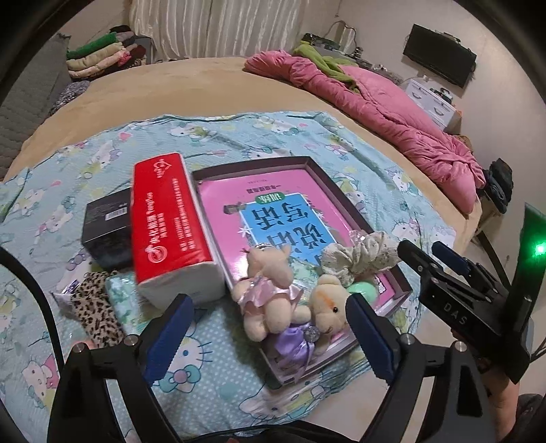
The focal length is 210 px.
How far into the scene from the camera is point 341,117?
668 mm

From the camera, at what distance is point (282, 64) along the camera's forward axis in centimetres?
75.4

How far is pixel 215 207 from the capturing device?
29.3 centimetres

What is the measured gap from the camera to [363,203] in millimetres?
360

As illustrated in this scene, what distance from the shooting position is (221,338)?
0.673ft

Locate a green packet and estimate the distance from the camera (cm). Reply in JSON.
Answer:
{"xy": [123, 296], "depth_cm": 16.0}

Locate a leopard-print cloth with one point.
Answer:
(96, 307)

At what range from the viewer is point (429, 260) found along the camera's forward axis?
0.454 feet

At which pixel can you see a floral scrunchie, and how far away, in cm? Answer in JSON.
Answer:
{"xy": [362, 256], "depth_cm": 21.9}

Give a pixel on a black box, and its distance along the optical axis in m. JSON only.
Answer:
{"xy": [109, 225], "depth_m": 0.188}

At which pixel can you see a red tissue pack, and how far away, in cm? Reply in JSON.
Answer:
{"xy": [171, 222], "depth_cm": 17.7}

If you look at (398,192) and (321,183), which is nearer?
(321,183)

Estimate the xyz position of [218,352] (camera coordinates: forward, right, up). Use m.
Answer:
(0.194, -0.056, -0.122)

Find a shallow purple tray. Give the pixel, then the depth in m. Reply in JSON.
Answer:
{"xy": [317, 170], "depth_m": 0.369}

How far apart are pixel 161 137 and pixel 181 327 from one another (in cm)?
45.7

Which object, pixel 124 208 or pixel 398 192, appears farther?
pixel 398 192

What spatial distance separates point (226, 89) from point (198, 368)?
84.9cm

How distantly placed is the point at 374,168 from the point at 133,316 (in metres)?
0.54

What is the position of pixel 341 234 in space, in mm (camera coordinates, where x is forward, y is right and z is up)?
(317, 111, 5)

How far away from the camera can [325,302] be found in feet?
0.59

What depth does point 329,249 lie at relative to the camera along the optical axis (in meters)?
0.23

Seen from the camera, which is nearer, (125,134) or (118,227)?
(118,227)

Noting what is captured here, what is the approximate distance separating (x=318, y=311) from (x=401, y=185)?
1.458 feet
